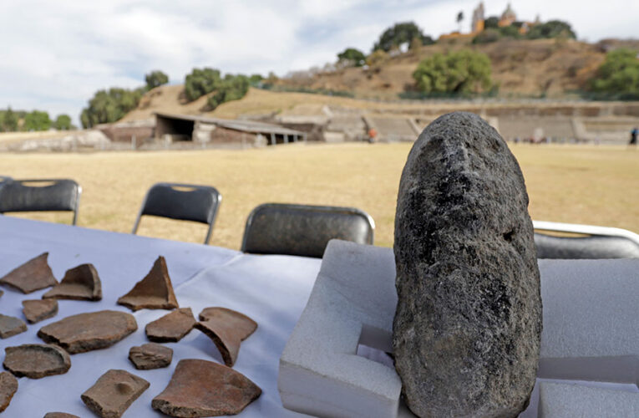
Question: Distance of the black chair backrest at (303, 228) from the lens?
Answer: Measured from the camera, the black chair backrest at (303, 228) is 1.71 m away.

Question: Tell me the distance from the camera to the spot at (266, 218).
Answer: The camera is separated from the spot at (266, 218) by 1.75 m.

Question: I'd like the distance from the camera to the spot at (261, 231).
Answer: The distance from the camera to the spot at (261, 231) is 1.75 m.

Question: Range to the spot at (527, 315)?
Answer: As far as I can tell, the spot at (527, 315) is 0.82 m from the camera.

